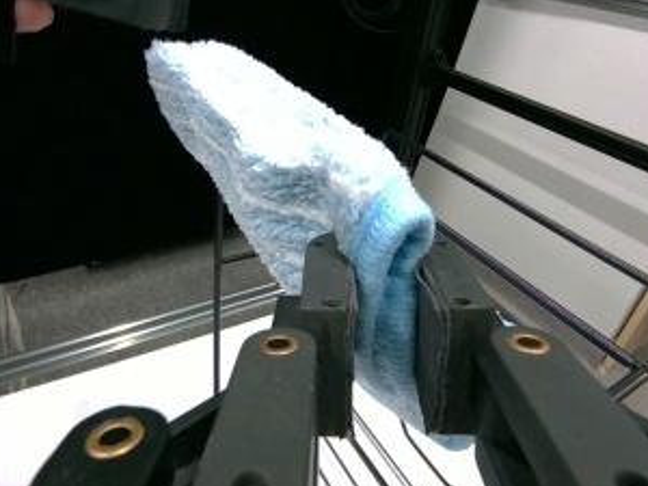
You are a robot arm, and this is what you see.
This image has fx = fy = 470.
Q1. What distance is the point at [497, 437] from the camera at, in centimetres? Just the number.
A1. 6.9

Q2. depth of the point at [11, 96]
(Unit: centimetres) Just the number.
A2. 106.9

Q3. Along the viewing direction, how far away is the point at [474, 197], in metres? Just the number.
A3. 1.608

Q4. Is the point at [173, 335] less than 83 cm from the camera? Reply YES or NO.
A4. NO

